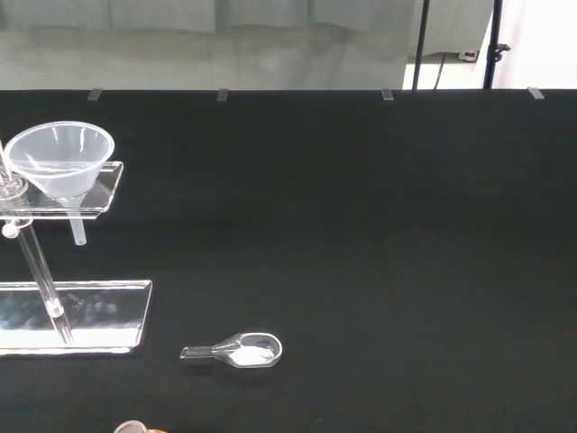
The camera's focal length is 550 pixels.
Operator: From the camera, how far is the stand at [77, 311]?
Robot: 632 mm
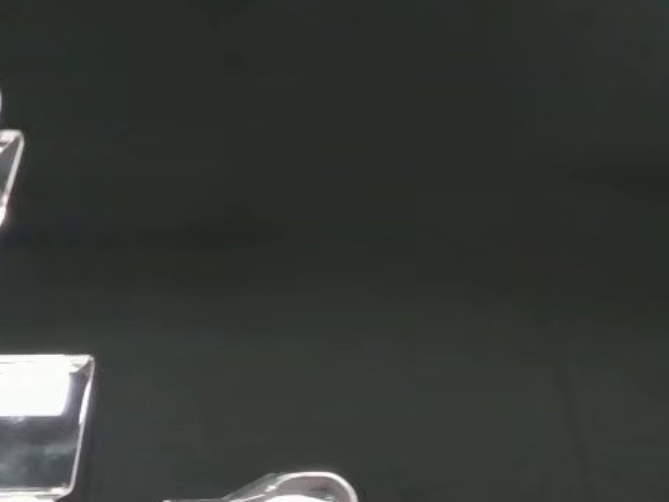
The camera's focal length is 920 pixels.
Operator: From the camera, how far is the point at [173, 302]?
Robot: 599 mm
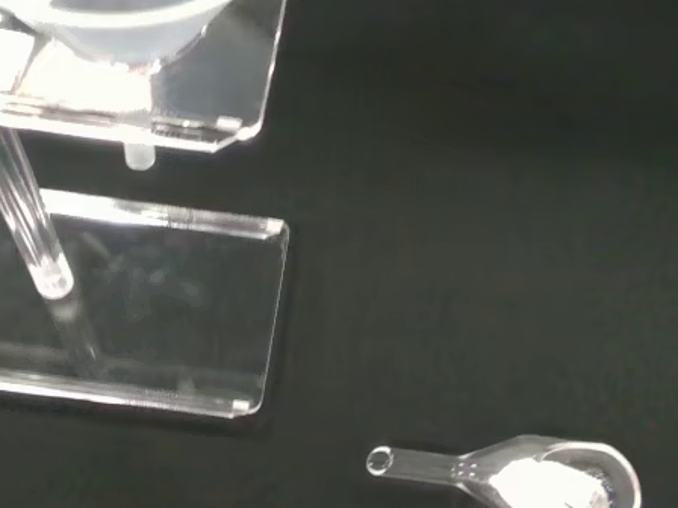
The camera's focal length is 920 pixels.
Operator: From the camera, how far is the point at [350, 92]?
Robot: 482 mm
